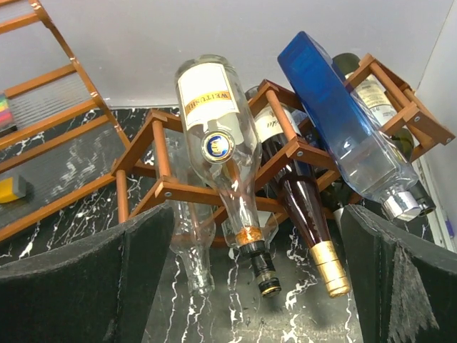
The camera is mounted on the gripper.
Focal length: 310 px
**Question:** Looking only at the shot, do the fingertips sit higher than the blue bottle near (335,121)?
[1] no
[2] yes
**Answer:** 1

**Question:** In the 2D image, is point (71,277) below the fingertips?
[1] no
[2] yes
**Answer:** 2

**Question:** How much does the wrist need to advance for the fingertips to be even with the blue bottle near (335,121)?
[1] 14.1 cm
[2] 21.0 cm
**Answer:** 2

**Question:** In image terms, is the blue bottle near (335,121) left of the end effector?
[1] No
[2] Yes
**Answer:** 1

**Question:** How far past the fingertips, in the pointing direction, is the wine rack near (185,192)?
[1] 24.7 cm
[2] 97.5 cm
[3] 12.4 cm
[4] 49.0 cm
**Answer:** 3

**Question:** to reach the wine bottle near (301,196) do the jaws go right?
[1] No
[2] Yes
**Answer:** 2

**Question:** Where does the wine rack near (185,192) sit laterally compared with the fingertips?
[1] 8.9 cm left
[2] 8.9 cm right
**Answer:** 1

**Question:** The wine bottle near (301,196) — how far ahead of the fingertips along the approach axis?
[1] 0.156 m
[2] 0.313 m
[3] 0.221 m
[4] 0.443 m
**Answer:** 1

